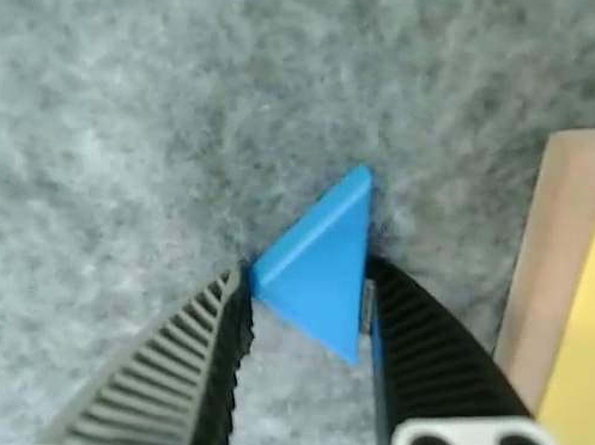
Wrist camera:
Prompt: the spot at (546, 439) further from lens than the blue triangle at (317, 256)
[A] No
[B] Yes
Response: A

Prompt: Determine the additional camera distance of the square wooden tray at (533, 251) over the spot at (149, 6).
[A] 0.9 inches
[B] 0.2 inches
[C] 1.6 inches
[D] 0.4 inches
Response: A

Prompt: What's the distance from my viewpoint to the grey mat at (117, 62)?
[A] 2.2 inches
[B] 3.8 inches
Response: B

